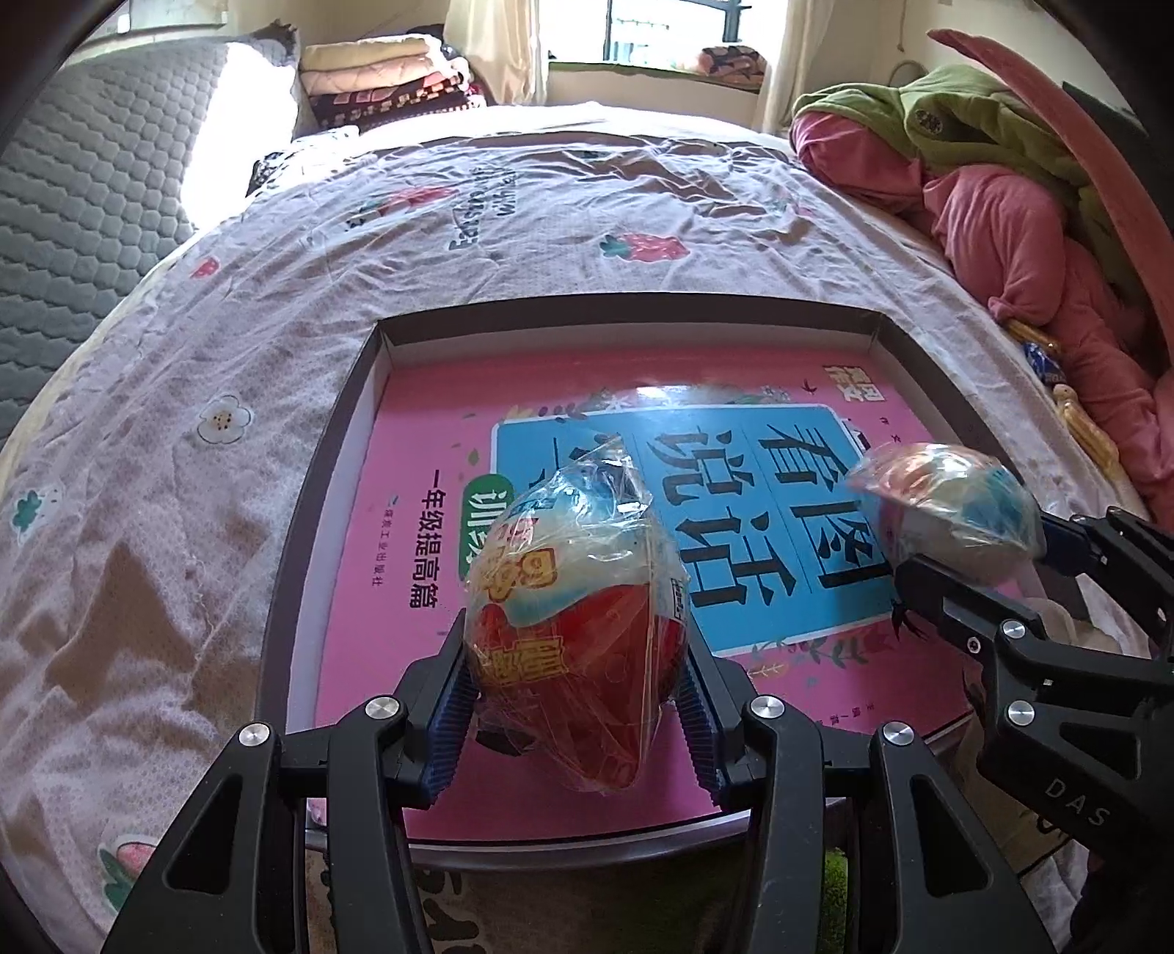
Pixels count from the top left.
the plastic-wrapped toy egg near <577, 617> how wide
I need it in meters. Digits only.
0.044

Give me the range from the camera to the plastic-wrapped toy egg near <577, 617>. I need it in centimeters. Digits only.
7.9

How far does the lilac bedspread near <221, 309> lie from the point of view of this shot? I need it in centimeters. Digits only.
25.4

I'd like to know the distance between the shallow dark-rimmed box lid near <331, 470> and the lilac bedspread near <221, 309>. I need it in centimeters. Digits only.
26.3

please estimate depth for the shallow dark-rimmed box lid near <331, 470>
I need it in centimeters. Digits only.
15.3

